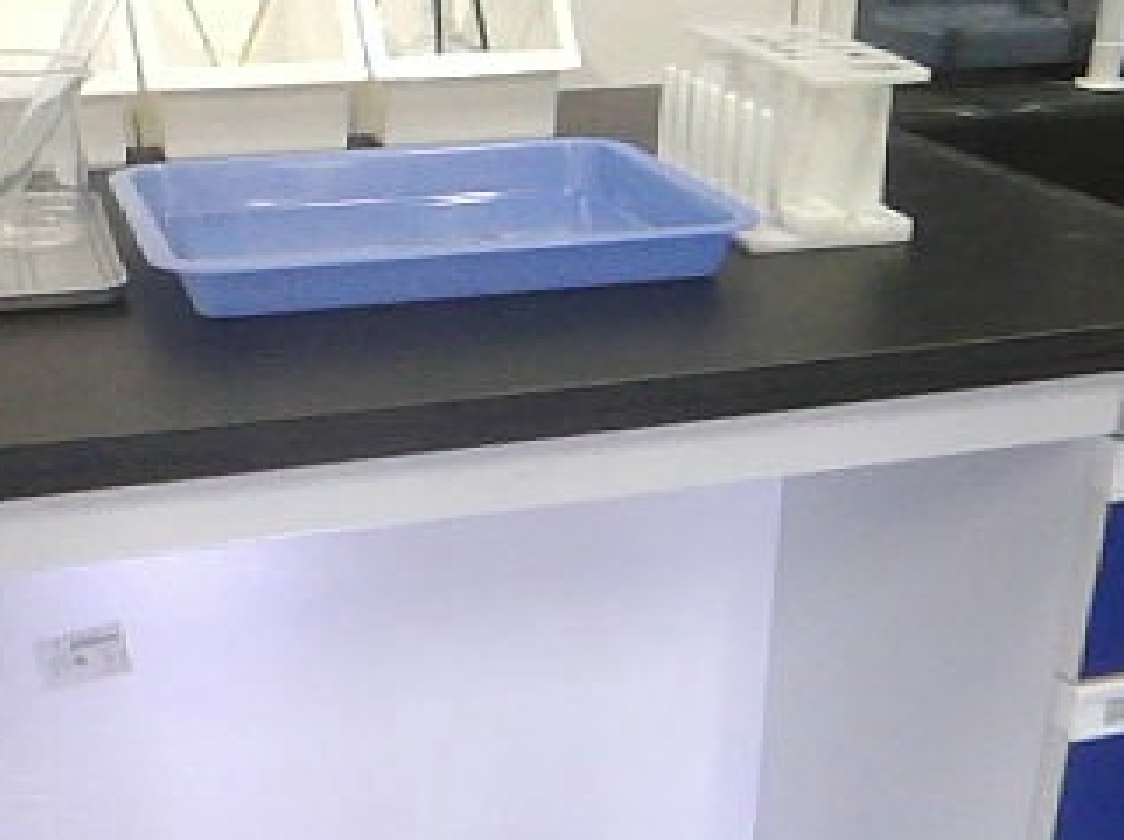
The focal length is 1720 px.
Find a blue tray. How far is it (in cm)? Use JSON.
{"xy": [425, 222], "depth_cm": 106.4}
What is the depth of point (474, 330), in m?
0.85
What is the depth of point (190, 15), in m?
1.37
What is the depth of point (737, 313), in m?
0.88
